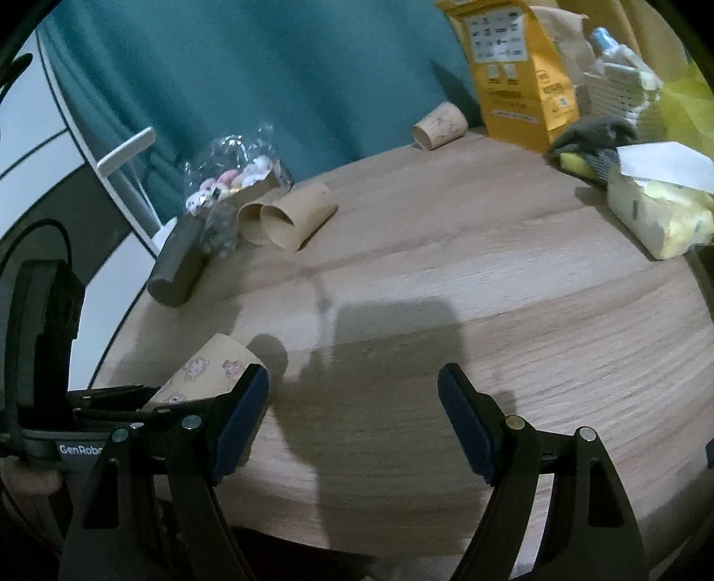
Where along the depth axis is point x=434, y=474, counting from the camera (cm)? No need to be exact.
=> about 12 cm
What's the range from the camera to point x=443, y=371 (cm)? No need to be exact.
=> about 11 cm
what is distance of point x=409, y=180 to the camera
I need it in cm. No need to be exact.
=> about 37 cm
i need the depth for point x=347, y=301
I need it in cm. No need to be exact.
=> about 24 cm
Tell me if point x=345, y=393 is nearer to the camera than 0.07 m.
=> nope
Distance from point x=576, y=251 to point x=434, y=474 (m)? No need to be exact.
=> about 0.20 m
